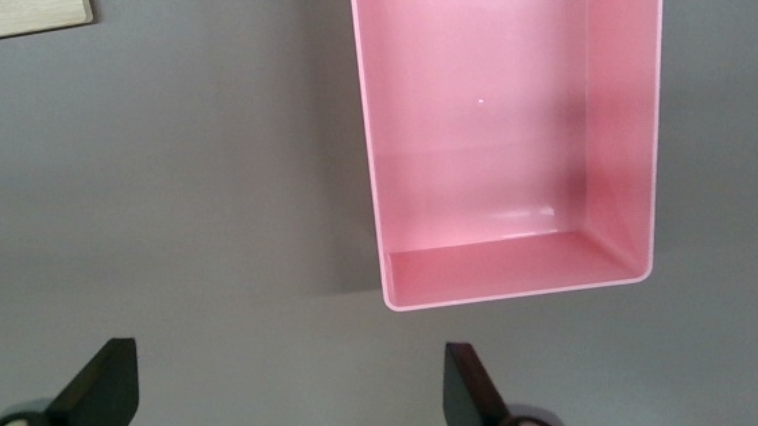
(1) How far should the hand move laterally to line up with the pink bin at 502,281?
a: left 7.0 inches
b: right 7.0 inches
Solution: b
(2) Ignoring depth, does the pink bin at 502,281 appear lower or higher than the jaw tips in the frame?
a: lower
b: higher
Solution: b
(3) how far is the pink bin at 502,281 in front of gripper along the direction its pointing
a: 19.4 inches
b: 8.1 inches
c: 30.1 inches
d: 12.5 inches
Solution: d
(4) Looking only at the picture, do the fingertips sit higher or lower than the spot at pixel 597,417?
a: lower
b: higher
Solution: b
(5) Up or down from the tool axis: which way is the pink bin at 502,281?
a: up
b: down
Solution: b
